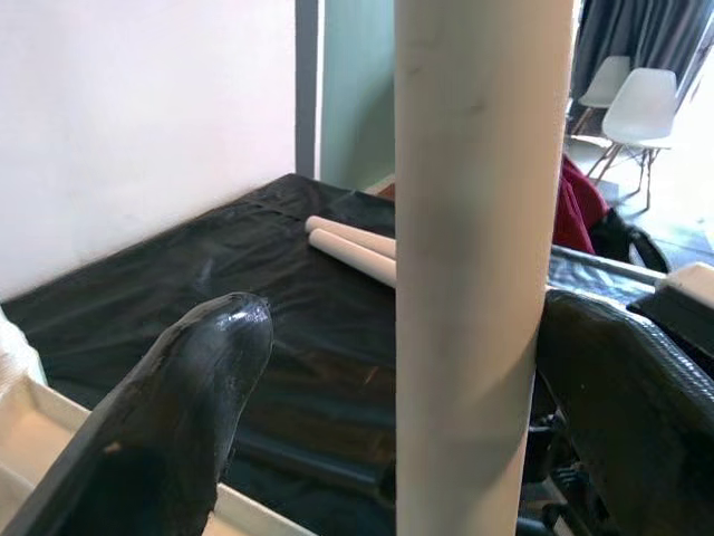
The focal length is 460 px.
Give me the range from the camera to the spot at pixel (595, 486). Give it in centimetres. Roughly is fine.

7 cm

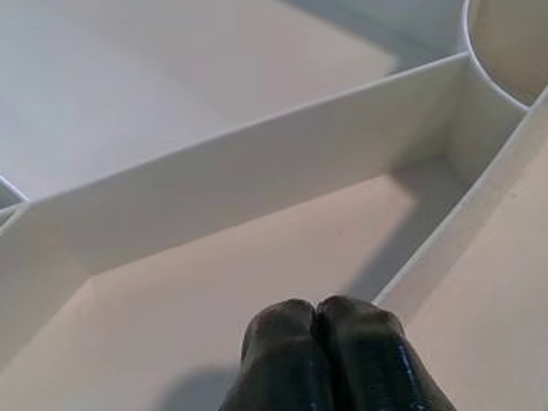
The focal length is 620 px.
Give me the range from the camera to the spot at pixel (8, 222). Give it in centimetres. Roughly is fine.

13 cm

